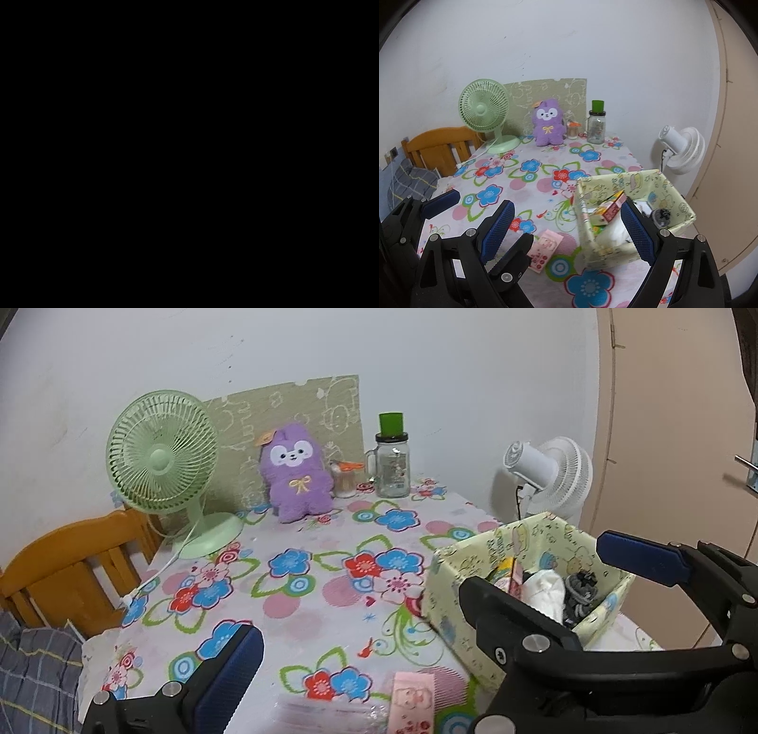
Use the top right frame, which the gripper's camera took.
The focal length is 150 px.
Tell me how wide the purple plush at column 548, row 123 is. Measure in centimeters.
12.7 centimeters

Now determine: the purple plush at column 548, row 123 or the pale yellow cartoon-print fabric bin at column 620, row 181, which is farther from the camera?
the purple plush

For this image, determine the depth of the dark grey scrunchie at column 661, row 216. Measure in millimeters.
223 millimeters

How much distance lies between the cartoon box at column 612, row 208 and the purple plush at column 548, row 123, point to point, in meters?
0.463 meters

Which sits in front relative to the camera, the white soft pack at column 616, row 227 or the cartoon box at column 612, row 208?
the white soft pack

